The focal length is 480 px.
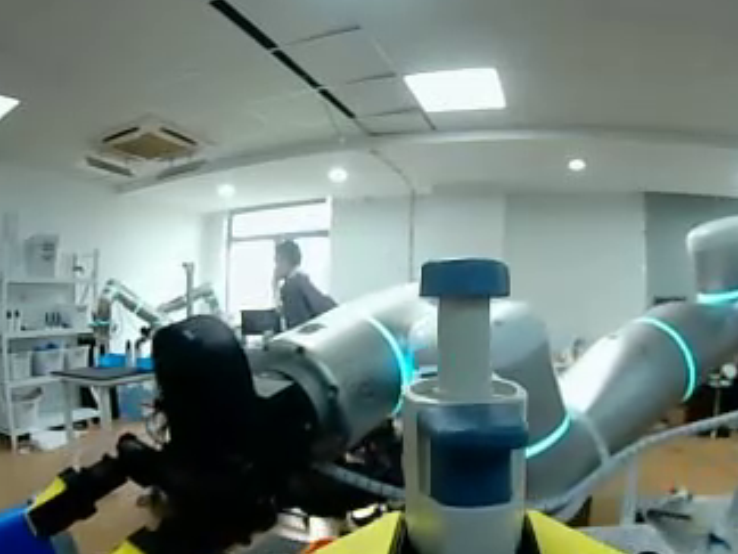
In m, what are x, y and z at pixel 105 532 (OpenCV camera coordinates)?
(-1.491, 1.274, 2.062)

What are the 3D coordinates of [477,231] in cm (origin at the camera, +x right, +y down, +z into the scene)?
(118.3, -51.4, 525.6)

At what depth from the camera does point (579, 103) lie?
3.098 meters

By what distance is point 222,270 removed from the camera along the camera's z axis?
6.313 metres

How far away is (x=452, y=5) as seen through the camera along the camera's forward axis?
6.995 ft

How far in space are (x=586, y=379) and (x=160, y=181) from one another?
512.2 cm

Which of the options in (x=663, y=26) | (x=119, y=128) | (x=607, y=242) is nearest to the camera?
(x=663, y=26)

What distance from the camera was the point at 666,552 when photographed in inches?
51.16

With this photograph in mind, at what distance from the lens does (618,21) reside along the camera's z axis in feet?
6.626

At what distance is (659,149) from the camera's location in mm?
3412

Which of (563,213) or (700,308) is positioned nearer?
(700,308)

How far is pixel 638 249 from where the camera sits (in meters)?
4.710

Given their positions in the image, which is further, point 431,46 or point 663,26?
point 431,46

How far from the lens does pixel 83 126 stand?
10.814 ft

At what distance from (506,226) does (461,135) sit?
171.1cm

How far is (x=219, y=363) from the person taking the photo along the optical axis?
0.251 meters

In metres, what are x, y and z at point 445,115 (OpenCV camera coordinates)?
(0.548, -1.263, 3.579)

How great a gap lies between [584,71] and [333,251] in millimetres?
3748

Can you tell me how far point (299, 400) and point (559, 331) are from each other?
197.61 inches

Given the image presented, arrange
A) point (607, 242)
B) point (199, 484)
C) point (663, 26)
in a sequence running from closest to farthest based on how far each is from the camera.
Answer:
point (199, 484) → point (663, 26) → point (607, 242)

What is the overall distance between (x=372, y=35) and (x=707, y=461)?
149.59 inches

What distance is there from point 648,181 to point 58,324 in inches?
239.92

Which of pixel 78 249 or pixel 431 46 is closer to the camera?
pixel 431 46
